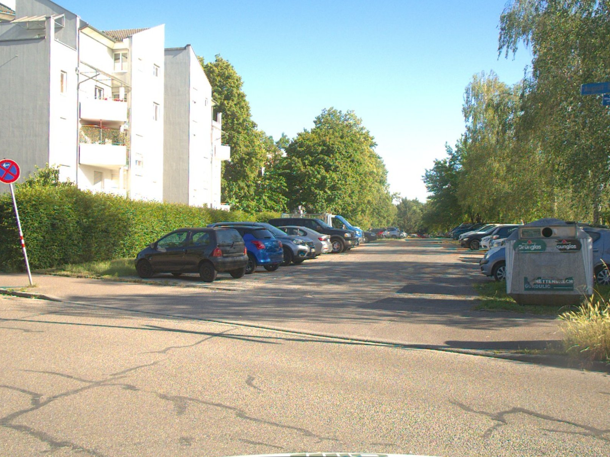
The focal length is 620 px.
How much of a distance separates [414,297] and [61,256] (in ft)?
44.8

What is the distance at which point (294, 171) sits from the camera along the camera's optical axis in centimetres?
7610

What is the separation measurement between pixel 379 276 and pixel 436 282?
2.28 m

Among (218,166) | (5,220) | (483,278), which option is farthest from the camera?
(218,166)

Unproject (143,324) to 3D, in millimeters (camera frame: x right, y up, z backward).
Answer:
(-2770, -1564, -10560)

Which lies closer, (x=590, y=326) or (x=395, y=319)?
(x=590, y=326)

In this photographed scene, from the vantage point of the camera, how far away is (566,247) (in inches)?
429

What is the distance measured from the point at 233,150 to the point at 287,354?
2541 inches

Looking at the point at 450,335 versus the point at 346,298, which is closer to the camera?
the point at 450,335

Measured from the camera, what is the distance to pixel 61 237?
21.3 meters

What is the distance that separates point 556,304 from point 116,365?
7787mm

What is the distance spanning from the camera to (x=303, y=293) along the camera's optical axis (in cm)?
1422

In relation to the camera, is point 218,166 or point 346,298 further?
point 218,166

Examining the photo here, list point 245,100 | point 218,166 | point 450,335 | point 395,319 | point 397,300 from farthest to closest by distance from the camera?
1. point 245,100
2. point 218,166
3. point 397,300
4. point 395,319
5. point 450,335

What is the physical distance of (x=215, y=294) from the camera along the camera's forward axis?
1447 cm

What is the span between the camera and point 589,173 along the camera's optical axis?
58.1ft

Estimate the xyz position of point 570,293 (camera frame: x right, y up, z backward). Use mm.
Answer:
(4782, -1119, -11081)

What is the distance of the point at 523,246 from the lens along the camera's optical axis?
1142cm

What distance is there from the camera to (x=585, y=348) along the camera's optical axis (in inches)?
307

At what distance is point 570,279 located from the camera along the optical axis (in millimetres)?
11074

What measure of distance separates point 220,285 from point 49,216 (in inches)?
344

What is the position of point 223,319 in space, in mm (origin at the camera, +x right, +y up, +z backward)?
(-1483, -1582, -11250)

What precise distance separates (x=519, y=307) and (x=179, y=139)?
146 ft
